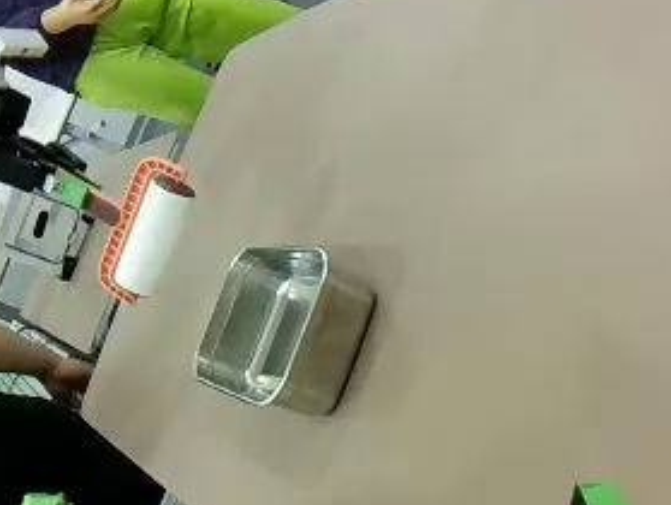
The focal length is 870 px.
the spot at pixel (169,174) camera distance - 77.1 cm
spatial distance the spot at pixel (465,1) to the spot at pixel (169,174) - 30.6 cm
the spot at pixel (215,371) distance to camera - 76.5 cm
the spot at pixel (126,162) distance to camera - 250.5 cm
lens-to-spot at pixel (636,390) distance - 43.2 cm
